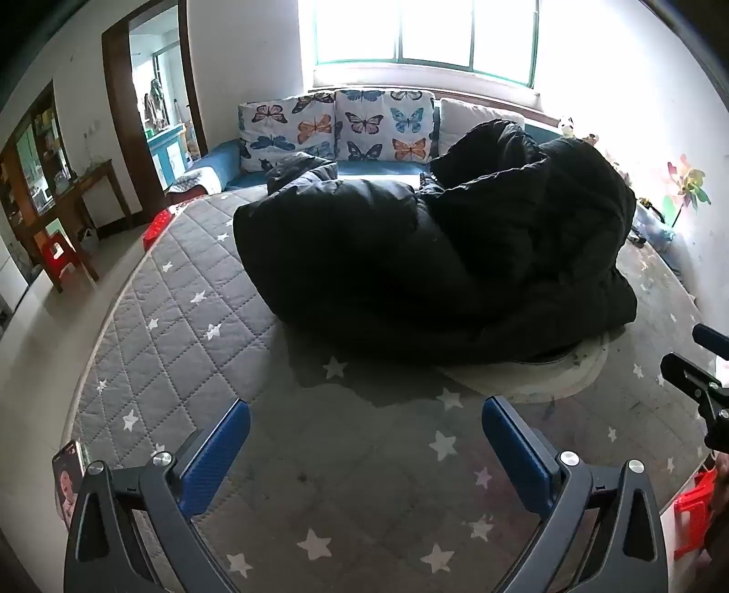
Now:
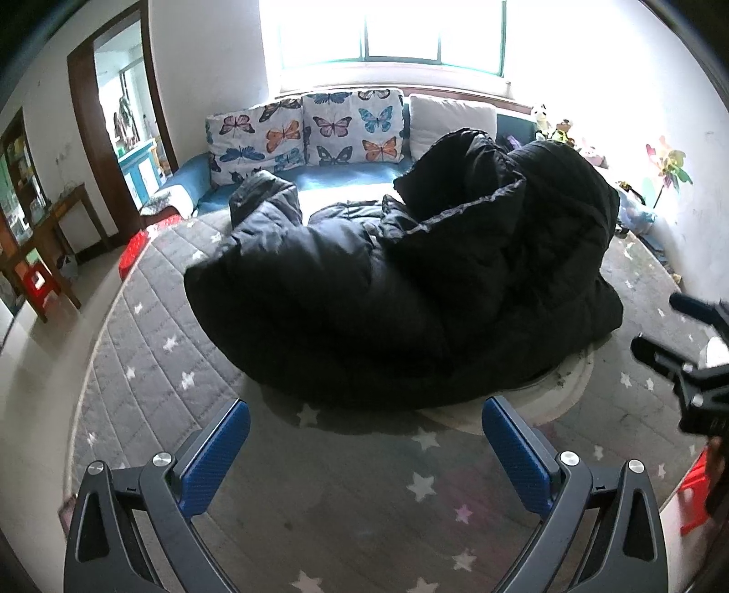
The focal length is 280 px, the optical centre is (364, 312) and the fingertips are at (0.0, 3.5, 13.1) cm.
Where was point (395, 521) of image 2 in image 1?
[414, 481]
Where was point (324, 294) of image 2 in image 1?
[374, 232]
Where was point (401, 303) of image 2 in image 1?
[442, 252]
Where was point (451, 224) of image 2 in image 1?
[486, 186]
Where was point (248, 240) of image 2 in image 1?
[306, 185]
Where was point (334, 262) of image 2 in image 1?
[385, 205]
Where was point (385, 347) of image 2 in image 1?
[423, 294]
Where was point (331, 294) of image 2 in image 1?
[380, 233]
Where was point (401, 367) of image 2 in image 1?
[434, 319]
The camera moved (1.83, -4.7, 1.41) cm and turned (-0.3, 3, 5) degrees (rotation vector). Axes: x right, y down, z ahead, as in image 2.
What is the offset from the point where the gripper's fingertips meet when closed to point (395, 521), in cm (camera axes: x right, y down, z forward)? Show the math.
Same point in image 1: (414, 481)
Lens distortion: too large to triangulate
Depth ≈ 20.1 cm
Right of the camera ≈ 2.8 cm
Down from the camera ≈ 19.0 cm
Offset = (right, down, depth) - fingertips = (2.8, 19.0, 20.1) - (0.0, 3.5, 13.1) = (2.8, 15.5, 7.0) cm
Would the fingertips close on that exact spot? no
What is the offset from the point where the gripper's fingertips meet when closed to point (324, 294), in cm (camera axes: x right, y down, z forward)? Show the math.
Same point in image 1: (374, 232)
Lens distortion: small
With the camera's turn undone = (374, 232) rotated by (0.3, -3, -5) degrees = (352, 230)
Disparity in y = 230 - 294 = -64 px
Pixels from centre = 230 - 312 = -82 px
Depth = (focal length · move down - pixels from centre · move ahead) / disparity = (280 · (-4.7) - (-82) · 1.41) / (-64) = (-1316 - (-115.62)) / (-64) = -1200.38 / (-64) = 18.8 cm
Right of the camera = (x - centre x) · depth / focal length = (324 - 364) · 18.8 / 280 = -2.7 cm
Down from the camera = (y - centre y) · depth / focal length = (294 - 312) · 18.8 / 280 = -1.2 cm
Offset = (right, down, depth) - fingertips = (-2.7, -1.2, 18.8) - (0.0, 3.5, 13.1) = (-2.7, -4.7, 5.7) cm
Would the fingertips close on that exact spot? no
